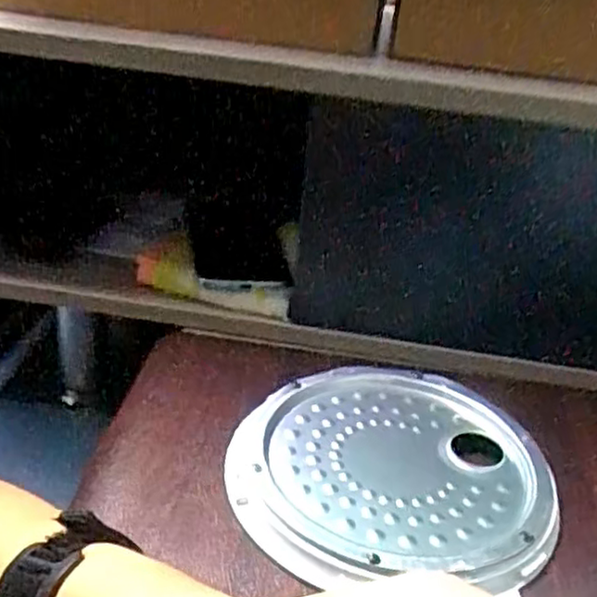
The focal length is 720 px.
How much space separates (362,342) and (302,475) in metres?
0.174

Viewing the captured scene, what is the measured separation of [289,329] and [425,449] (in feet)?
0.546

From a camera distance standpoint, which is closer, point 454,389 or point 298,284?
point 454,389

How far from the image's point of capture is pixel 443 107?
495mm

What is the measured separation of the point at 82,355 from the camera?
2.021ft

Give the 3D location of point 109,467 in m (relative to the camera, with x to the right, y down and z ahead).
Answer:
(-0.117, 0.105, 0.432)

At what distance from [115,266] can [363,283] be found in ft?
0.731

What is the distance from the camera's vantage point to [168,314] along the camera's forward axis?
22.77 inches

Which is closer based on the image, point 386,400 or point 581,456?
point 386,400

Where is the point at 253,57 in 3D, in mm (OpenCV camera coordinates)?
(-29, -151, 491)

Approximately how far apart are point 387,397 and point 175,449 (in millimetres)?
150

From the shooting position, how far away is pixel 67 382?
635 mm

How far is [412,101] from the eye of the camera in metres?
0.493

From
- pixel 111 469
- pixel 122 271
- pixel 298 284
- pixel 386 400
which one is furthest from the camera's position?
pixel 122 271

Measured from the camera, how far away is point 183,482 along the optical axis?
1.372 ft

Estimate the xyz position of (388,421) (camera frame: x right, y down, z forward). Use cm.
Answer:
(6.0, 8.2, 47.2)

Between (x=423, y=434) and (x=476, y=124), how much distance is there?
20.9 centimetres

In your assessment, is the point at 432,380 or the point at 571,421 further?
the point at 571,421

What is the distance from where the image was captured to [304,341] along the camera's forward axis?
574 mm

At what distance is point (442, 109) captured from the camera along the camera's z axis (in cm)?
49.6

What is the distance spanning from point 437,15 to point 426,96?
0.101 meters

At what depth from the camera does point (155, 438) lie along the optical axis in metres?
0.458

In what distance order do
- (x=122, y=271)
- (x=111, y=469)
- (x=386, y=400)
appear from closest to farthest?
1. (x=111, y=469)
2. (x=386, y=400)
3. (x=122, y=271)
